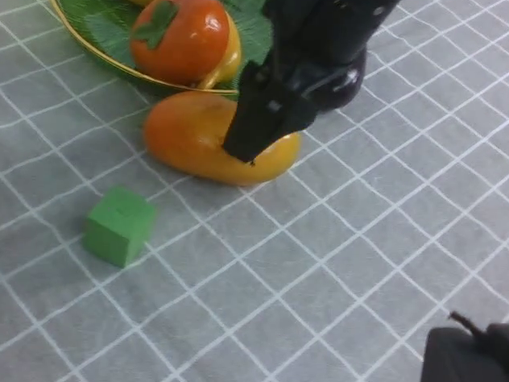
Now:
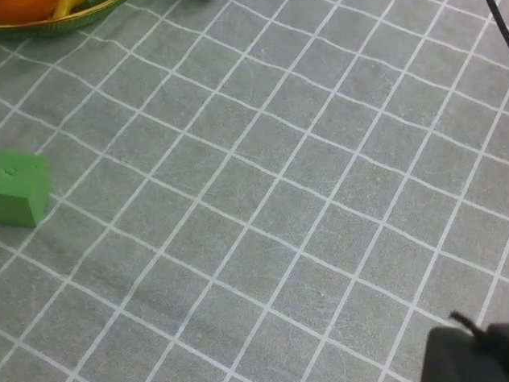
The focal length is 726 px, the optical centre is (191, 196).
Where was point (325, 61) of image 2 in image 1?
[432, 208]
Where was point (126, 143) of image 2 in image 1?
[227, 219]
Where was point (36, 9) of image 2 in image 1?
[188, 74]
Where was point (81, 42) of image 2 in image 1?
hidden
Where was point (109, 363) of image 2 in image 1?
out of view
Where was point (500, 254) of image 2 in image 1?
out of view
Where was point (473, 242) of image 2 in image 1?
out of view
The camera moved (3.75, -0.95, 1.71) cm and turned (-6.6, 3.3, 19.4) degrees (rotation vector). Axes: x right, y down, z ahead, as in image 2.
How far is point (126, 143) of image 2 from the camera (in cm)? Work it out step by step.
In image 1: (227, 219)
Lens distortion: small
With the camera's turn undone = (227, 219) rotated by (6.6, -3.3, -19.4) degrees = (177, 131)
Parallax in x = 177 − 126 = 51 px
Pixels from centre = 177 − 191 = -14 px
Depth = (focal length × move right − pixels from centre × move ahead) / parallax = (726 × 3.75 − (-14) × 1.71) / 51 = (2722.5 − (-23.94)) / 51 = 2746.44 / 51 = 53.9 cm
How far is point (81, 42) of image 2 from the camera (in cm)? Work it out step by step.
In image 1: hidden, so can't triangulate
Estimated depth ≈ 61.0 cm
